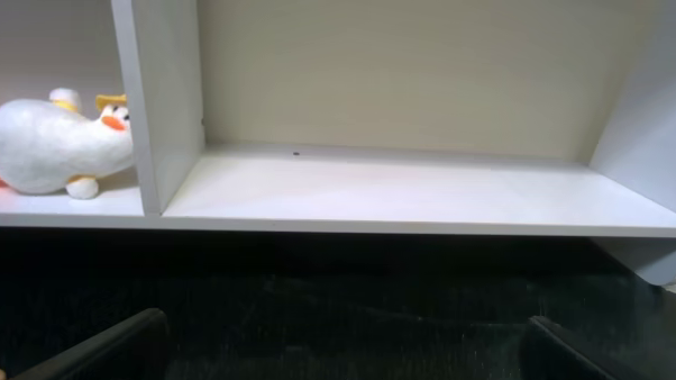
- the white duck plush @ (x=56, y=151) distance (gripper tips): 30 cm.
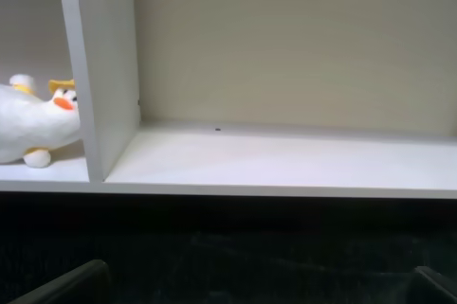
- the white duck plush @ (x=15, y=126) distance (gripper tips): 30 cm.
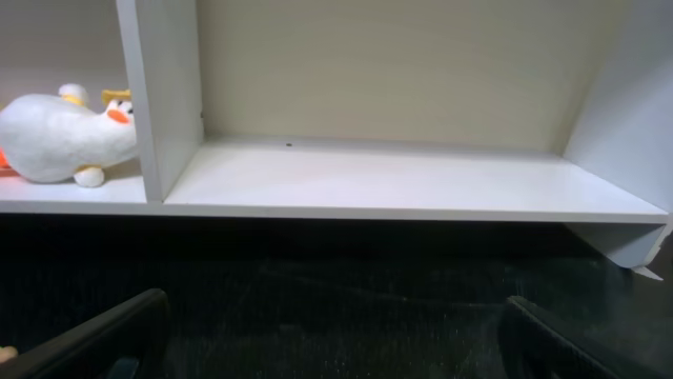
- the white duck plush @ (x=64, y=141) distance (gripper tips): 30 cm.
